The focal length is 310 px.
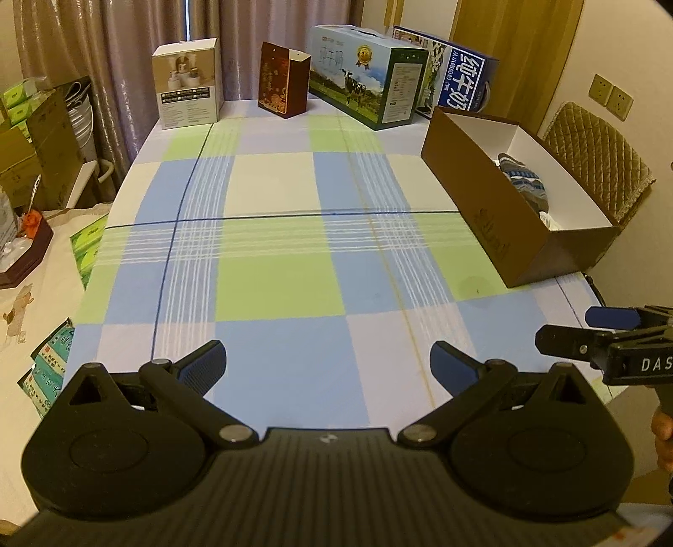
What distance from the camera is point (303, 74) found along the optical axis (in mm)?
587

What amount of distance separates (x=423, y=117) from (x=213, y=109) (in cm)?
53.1

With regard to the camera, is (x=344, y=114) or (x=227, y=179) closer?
(x=227, y=179)

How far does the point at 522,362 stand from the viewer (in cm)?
32.9

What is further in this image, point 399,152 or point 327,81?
point 327,81

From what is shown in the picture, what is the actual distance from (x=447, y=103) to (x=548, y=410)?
793 millimetres

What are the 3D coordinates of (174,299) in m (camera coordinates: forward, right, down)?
(0.340, -0.185, 0.037)

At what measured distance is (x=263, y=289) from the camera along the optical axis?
14.41 inches

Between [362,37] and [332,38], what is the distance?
9.5cm

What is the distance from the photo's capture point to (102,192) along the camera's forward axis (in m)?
1.213

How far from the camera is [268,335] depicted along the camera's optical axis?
0.328 meters

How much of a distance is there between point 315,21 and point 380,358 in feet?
5.042

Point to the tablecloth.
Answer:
(269, 290)

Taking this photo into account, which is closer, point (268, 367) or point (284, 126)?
point (268, 367)

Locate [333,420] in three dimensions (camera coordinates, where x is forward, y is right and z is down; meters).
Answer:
(0.276, 0.002, 0.145)

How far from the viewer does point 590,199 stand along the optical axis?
426 mm

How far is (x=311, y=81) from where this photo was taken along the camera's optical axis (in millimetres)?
734

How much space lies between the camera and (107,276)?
34.6 centimetres
